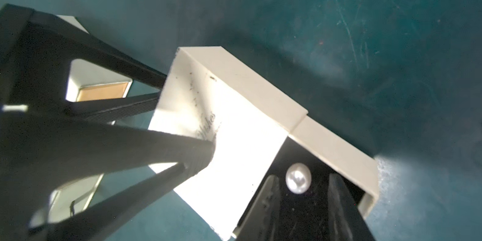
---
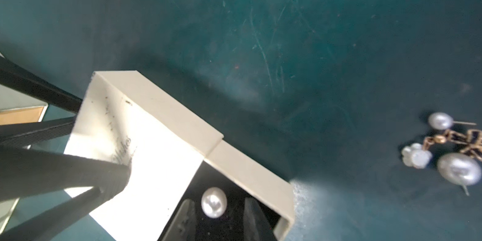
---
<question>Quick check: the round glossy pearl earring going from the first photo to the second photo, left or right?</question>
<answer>left</answer>
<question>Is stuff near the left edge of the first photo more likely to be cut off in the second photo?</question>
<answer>yes</answer>
